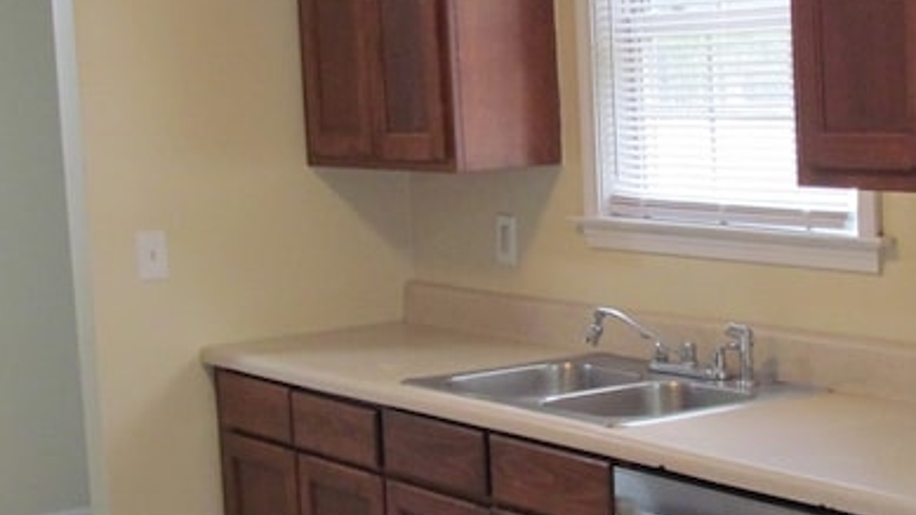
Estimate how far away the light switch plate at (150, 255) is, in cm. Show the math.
Endpoints: (150, 230), (154, 279)
True size ≈ 11.7 cm
Size in pixels = sqrt((154 - 150)^2 + (279 - 230)^2) = 49 px
Focal length ≈ 1940 px
Distance = focal length * true size / size in pixels = 1940 * 11.7 / 49 = 463.2 cm
